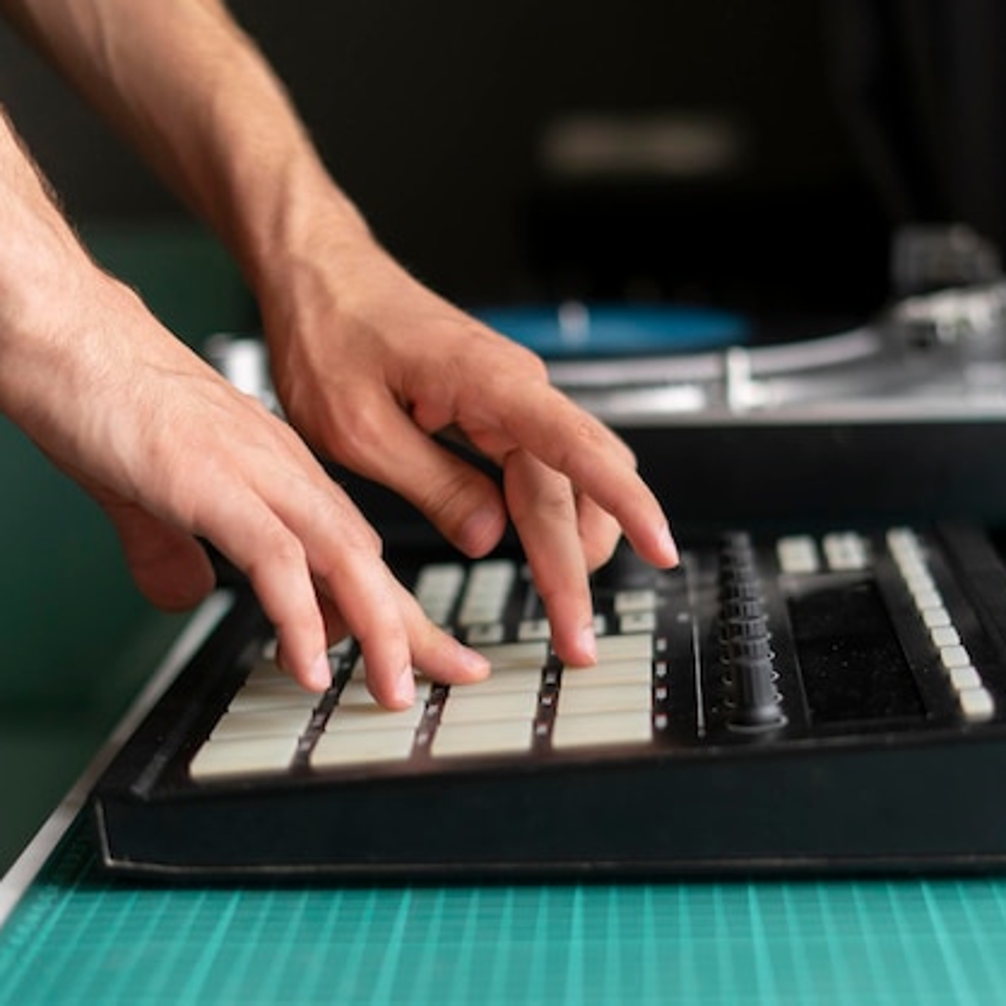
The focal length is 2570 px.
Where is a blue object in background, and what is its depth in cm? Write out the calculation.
Position in the image: (614, 328)
Edge pixels: (475, 314), (747, 330)
Span in the image = √((747 - 475)² + (330 - 314)²) = 272 px
Physical span ≈ 13.5 cm
Depth = focal length × physical span / span in the image = 2570 × 13.5 / 272 = 127.6 cm
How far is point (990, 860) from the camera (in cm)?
72.7
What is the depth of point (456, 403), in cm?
89.0
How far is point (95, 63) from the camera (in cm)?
104.6
